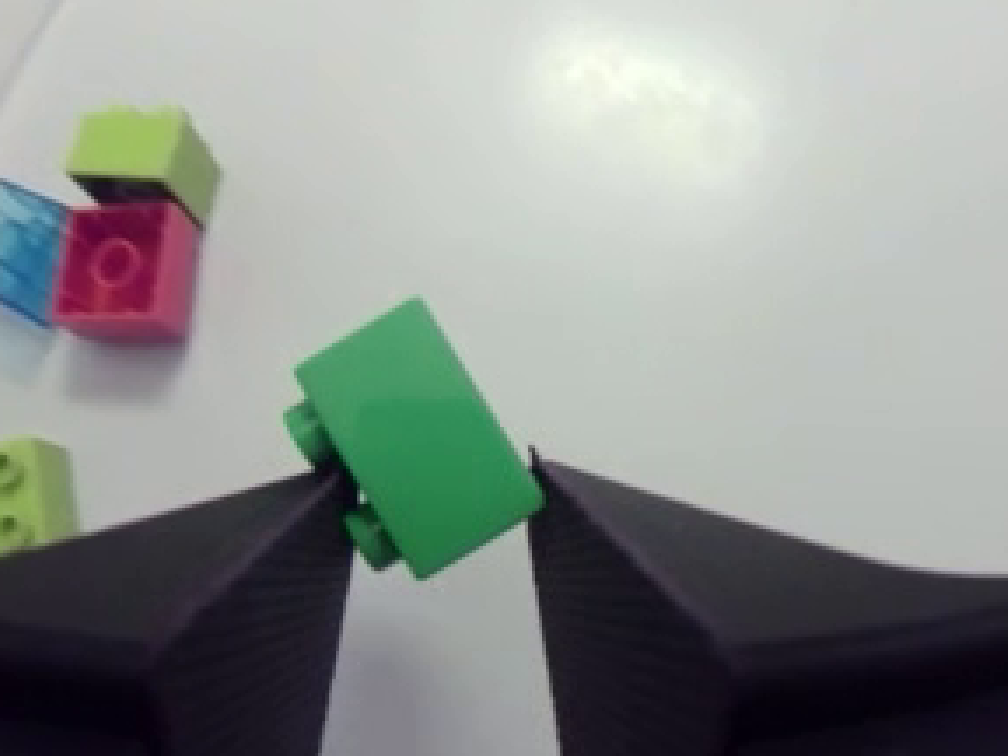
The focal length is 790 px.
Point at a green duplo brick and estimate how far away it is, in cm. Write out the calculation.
Position in the image: (414, 428)
Opposite edges: (341, 336), (471, 552)
Span in pixels = sqrt((471 - 341)^2 + (552 - 336)^2) = 252 px
Physical span: about 3.0 cm
Distance from the camera = focal length * physical span / span in pixels = 790 * 3.0 / 252 = 9.4 cm
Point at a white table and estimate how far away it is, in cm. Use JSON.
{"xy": [757, 117], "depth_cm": 21.3}
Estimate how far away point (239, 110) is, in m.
0.231
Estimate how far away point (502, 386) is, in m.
0.192
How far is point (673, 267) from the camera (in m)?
0.199
